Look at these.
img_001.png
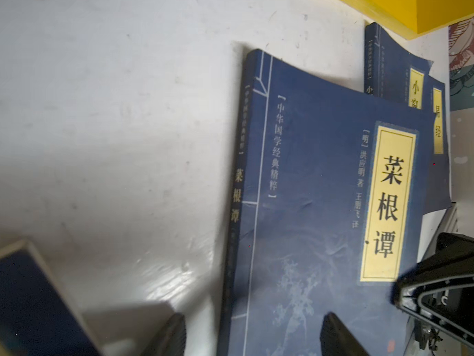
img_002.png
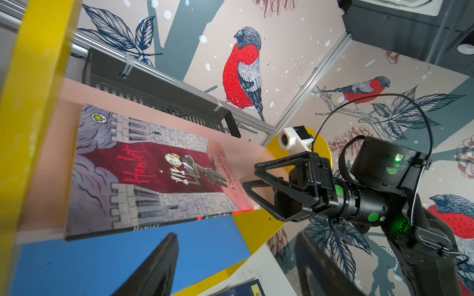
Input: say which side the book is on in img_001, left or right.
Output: Right
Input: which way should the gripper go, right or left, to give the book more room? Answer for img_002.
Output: Right
